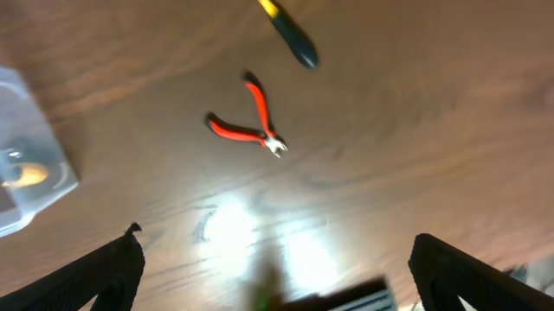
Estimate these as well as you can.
(1) Given the spot at pixel (61, 291) and the spot at pixel (527, 178), return the one farther from the camera.
[A] the spot at pixel (527, 178) [B] the spot at pixel (61, 291)
Solution: [A]
(2) Which is more close to camera, the spot at pixel (482, 242) or the spot at pixel (337, 84)?
[A] the spot at pixel (337, 84) [B] the spot at pixel (482, 242)
Solution: [A]
(3) Which is nearest the camera out of the spot at pixel (421, 290) and the spot at pixel (178, 128)?
[A] the spot at pixel (178, 128) [B] the spot at pixel (421, 290)
Solution: [B]
